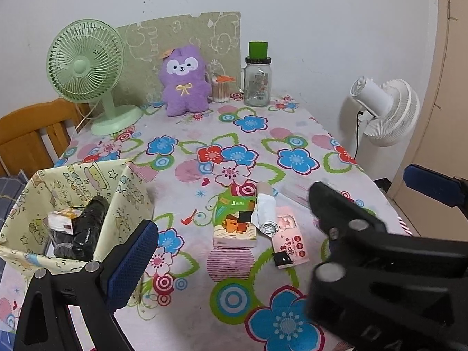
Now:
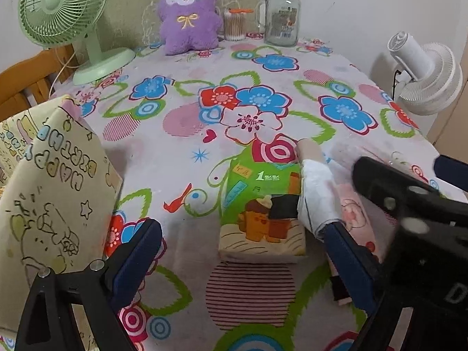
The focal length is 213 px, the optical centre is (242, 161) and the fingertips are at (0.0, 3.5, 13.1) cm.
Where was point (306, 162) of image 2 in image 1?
[260, 195]
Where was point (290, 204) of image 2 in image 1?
[248, 215]
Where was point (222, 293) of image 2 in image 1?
[215, 262]
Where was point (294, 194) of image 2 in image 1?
[250, 211]
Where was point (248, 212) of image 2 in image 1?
[227, 219]
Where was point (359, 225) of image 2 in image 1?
[290, 227]
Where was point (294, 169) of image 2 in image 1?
[252, 199]
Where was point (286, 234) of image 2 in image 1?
[245, 229]
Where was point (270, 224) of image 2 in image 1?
[238, 225]
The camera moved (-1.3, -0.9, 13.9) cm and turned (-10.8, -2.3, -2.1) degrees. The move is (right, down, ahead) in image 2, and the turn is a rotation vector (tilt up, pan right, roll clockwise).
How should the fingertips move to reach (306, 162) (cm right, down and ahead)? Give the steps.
Match in image 1: (260, 195)
Lens distortion: small
Corrected for the turn = (260, 195) rotated by (10.8, 2.3, 2.1) degrees = (268, 155)
Shift in x = 268 - 306 = -38 px
Pixels from centre = 268 - 242 = 26 px
Depth = (focal length × move right - pixels from centre × move ahead) / shift = (213 × (-1.3) - 26 × 13.9) / (-38) = (-276.9 - 361.4) / (-38) = -638.3 / (-38) = 16.8 cm
Right of the camera ≈ 5.3 cm
Down from the camera ≈ 0.0 cm
Offset = (right, down, depth) - fingertips = (5.3, 0.0, 16.8) - (0.0, 3.5, 13.1) = (5.3, -3.5, 3.7) cm
Between the fingers? no
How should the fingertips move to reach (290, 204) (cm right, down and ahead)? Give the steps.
Match in image 1: (248, 215)
Lens distortion: small
Corrected for the turn = (248, 215) rotated by (10.8, 2.3, 2.1) degrees = (255, 174)
Shift in x = 255 - 290 = -35 px
Pixels from centre = 255 - 242 = 13 px
Depth = (focal length × move right - pixels from centre × move ahead) / shift = (213 × (-1.3) - 13 × 13.9) / (-35) = (-276.9 - 180.7) / (-35) = -457.6 / (-35) = 13.1 cm
Right of the camera = (x - centre x) × depth / focal length = (290 - 242) × 13.1 / 213 = 3.0 cm
Down from the camera = (y - centre y) × depth / focal length = (204 - 161) × 13.1 / 213 = 2.6 cm
Offset = (right, down, depth) - fingertips = (3.0, 2.6, 13.1) - (0.0, 3.5, 13.1) = (3.0, -0.9, 0.0) cm
Between the fingers? maybe
